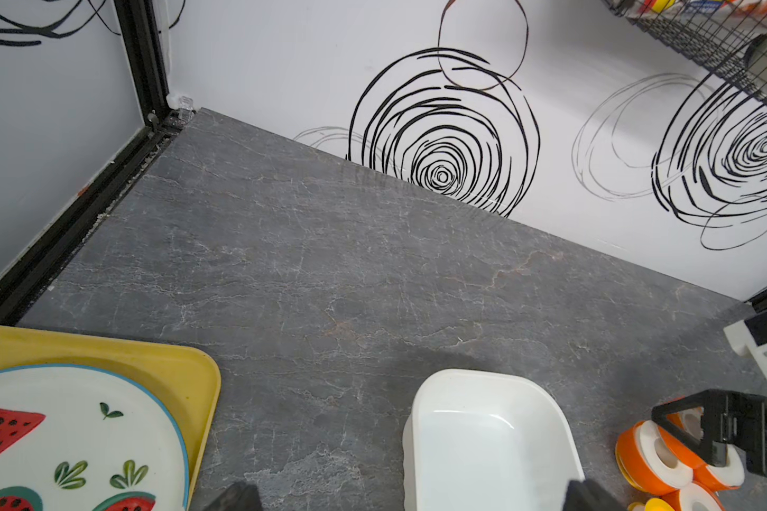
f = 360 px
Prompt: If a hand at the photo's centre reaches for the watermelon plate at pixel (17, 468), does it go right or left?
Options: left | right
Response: left

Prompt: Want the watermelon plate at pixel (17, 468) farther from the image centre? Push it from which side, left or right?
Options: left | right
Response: right

